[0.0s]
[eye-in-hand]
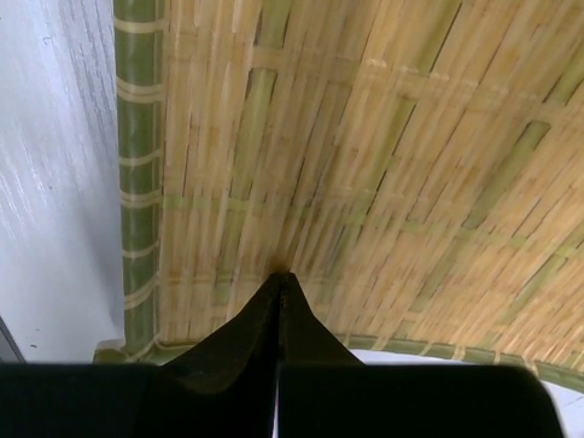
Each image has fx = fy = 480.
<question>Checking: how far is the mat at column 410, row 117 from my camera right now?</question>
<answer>5 in</answer>
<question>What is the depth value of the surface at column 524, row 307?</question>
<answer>6 in</answer>
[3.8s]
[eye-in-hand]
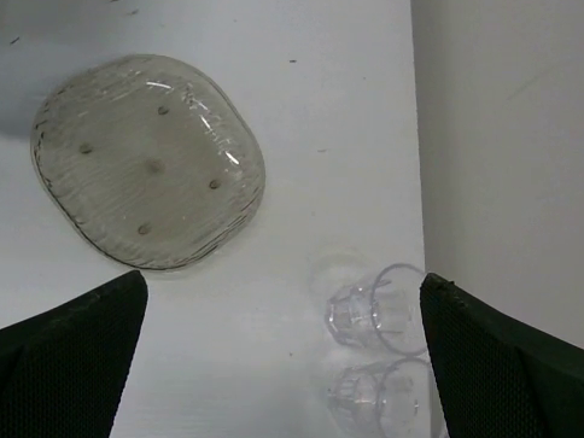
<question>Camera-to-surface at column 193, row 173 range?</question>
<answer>14 in</answer>
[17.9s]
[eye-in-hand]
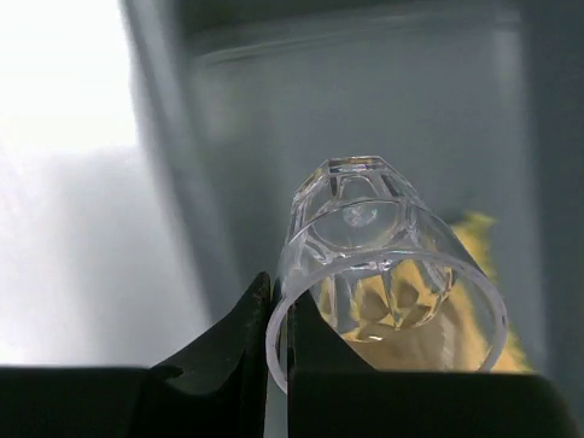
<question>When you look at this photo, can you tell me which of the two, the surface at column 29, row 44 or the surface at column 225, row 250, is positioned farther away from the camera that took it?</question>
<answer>The surface at column 225, row 250</answer>
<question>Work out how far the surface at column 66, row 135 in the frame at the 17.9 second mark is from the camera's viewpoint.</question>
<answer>12 in</answer>
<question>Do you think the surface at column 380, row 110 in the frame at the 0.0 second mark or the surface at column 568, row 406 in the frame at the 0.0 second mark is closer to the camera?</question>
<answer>The surface at column 380, row 110 in the frame at the 0.0 second mark</answer>
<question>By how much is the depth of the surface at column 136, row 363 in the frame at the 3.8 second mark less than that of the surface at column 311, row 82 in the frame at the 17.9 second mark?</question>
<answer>2 in</answer>
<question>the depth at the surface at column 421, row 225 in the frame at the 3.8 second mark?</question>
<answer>17 in</answer>
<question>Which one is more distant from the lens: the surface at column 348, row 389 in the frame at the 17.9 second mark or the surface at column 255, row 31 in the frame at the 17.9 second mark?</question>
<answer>The surface at column 255, row 31 in the frame at the 17.9 second mark</answer>
